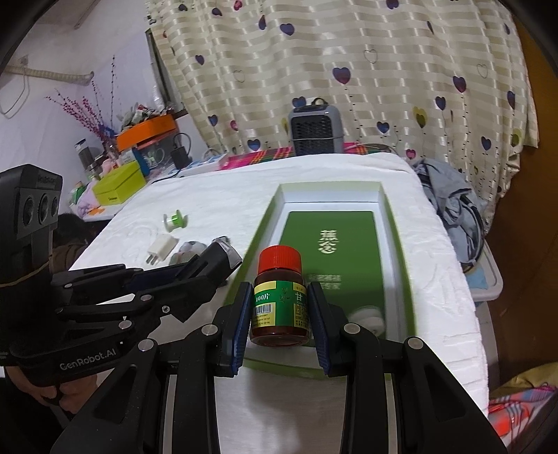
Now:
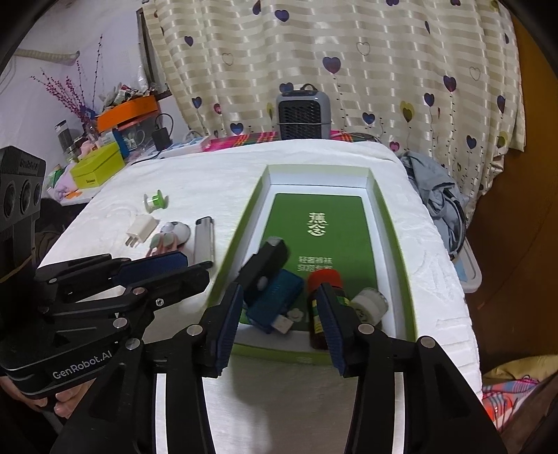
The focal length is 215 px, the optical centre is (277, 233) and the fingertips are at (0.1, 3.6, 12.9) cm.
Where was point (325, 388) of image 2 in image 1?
[326, 402]
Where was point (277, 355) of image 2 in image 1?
[280, 368]
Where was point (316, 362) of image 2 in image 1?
[319, 377]
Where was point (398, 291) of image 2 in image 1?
[403, 308]
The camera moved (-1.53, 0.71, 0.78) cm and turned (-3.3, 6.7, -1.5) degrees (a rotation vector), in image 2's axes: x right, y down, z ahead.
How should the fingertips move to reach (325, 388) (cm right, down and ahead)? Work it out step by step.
Match in image 1: (326, 402)
Lens distortion: large, but it mostly cancels out here
Without the rotation = (326, 402) rotated by (3.3, -6.7, 1.5) degrees = (295, 381)
Disparity in x = 295 - 325 = -30 px
Pixels from centre = 295 - 277 = 18 px
Depth = (focal length * move right - pixels from centre * move ahead) / disparity = (215 * (-1.53) - 18 * 0.78) / (-30) = (-328.95 - 14.04) / (-30) = -342.99 / (-30) = 11.4 cm
Right of the camera ≈ 3.2 cm
Down from the camera ≈ 10.3 cm
From the fingertips = (right, down, depth) - fingertips = (3.2, 10.3, 11.4) - (0.1, 3.6, 12.9) = (3.1, 6.7, -1.5) cm
Between the fingers? no
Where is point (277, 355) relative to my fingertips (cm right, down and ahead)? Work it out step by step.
Match in image 1: (280, 368)
Lens distortion: large, but it mostly cancels out here
Without the rotation = (280, 368) rotated by (3.3, -6.7, 1.5) degrees = (252, 352)
Disparity in x = 252 - 277 = -25 px
Pixels from centre = 252 - 277 = -25 px
Depth = (focal length * move right - pixels from centre * move ahead) / disparity = (215 * (-1.53) - (-25) * 0.78) / (-25) = (-328.95 - (-19.5)) / (-25) = -309.45 / (-25) = 12.4 cm
Right of the camera ≈ 0.0 cm
Down from the camera ≈ 7.9 cm
From the fingertips = (right, down, depth) - fingertips = (0.0, 7.9, 12.4) - (0.1, 3.6, 12.9) = (-0.1, 4.3, -0.5) cm
Between the fingers? no
